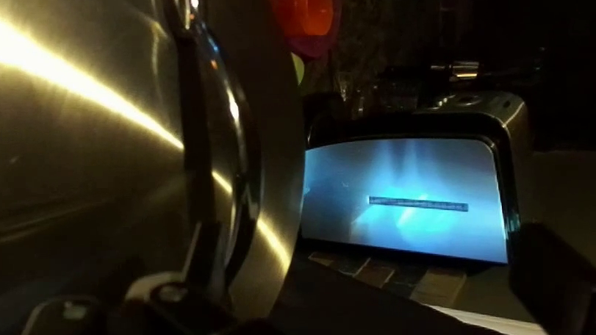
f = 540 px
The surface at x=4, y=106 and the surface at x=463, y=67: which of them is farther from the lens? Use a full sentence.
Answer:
Of the surface at x=4, y=106 and the surface at x=463, y=67, the one sitting further away is the surface at x=463, y=67.
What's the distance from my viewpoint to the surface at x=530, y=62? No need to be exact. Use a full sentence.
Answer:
As far as I can tell, the surface at x=530, y=62 is 146 centimeters from the camera.
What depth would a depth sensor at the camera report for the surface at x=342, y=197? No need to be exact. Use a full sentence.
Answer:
The depth of the surface at x=342, y=197 is 83 centimeters.
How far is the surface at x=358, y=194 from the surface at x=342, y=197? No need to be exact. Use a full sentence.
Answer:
From the surface at x=358, y=194 to the surface at x=342, y=197 it is 3 centimeters.
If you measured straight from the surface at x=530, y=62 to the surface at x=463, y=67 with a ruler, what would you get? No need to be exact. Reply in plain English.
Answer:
Straight-line distance, the surface at x=530, y=62 to the surface at x=463, y=67: 19 centimeters.
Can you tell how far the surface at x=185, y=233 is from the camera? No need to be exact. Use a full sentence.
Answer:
The surface at x=185, y=233 is at a depth of 18 centimeters.
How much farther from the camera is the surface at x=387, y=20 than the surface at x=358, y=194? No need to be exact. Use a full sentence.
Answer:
Relative to the surface at x=358, y=194, the surface at x=387, y=20 is further back by 43 centimeters.
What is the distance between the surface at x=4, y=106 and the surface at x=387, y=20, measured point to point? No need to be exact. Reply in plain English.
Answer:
Straight-line distance, the surface at x=4, y=106 to the surface at x=387, y=20: 119 centimeters.
